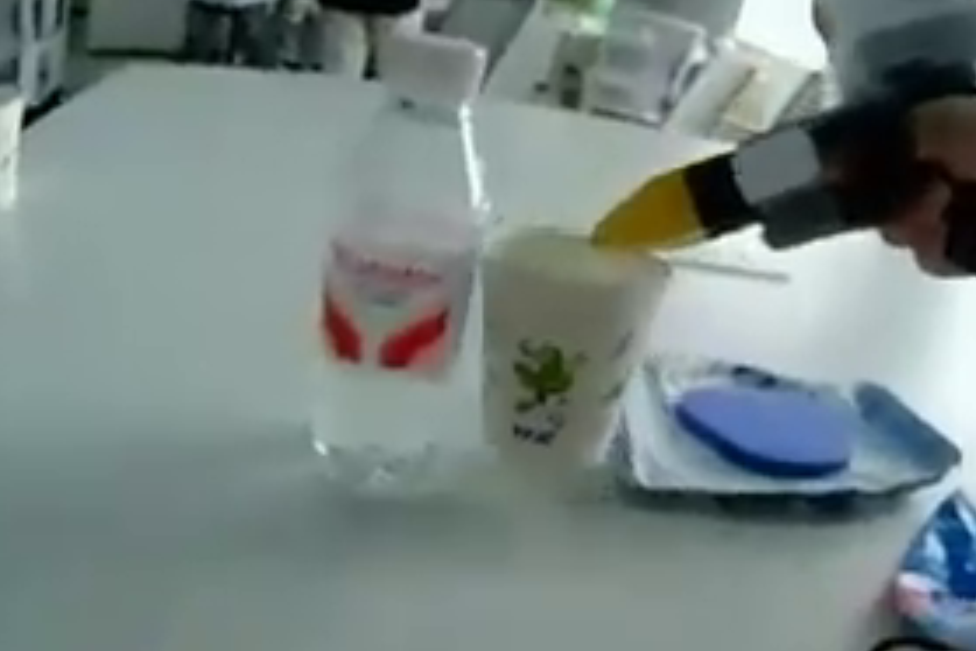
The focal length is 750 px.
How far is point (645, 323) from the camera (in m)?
0.28
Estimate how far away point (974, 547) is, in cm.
32.8
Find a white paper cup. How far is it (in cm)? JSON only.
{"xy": [571, 306], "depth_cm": 26.2}
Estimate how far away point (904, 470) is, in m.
0.38
